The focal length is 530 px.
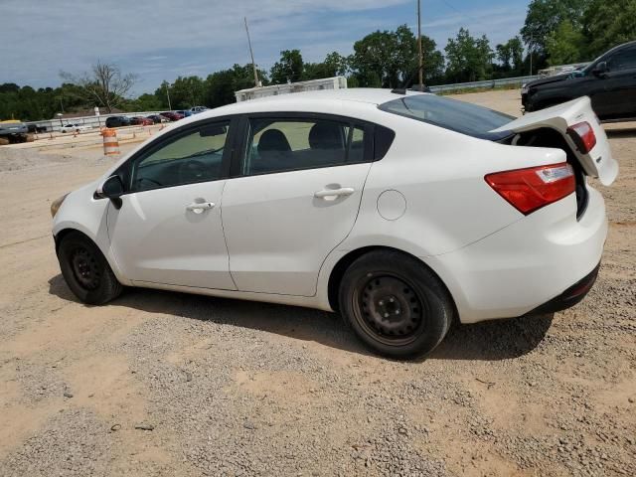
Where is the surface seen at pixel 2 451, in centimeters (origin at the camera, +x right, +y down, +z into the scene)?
(-169, 114, 282)

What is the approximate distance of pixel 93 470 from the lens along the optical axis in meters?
2.60

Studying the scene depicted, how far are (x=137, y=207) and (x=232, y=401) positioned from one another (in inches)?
72.6

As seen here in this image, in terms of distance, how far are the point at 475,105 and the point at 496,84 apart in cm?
5472

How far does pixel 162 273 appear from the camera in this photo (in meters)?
4.16

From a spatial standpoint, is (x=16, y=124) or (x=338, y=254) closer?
(x=338, y=254)

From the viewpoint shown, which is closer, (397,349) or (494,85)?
(397,349)

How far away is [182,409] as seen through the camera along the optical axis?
3016 millimetres

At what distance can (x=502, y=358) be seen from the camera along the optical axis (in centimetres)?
318

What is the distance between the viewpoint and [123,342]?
3.95 meters

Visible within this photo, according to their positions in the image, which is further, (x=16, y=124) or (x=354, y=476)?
(x=16, y=124)

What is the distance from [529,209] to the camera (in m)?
2.70

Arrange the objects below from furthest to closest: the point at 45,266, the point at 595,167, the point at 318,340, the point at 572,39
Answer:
1. the point at 572,39
2. the point at 45,266
3. the point at 318,340
4. the point at 595,167

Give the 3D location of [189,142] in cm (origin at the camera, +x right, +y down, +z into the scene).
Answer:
(-99, -73, 404)

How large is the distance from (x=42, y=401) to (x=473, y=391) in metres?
2.60

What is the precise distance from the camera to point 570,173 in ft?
9.17

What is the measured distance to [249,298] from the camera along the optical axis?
3.82 m

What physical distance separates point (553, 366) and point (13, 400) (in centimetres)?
330

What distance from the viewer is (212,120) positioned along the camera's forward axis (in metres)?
3.86

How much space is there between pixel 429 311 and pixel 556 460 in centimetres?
98

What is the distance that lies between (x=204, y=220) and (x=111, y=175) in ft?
3.56

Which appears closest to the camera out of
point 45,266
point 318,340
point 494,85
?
point 318,340

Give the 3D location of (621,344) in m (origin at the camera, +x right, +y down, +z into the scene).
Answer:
(1.82, 0.63, 3.15)
